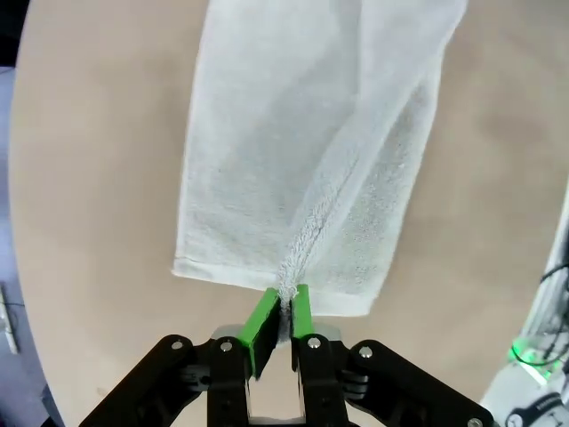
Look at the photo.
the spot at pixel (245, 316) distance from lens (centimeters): 28.8
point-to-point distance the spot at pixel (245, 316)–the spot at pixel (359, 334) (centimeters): 11.1
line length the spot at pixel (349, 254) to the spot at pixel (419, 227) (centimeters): 6.7
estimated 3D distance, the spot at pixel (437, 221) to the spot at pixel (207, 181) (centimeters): 20.2
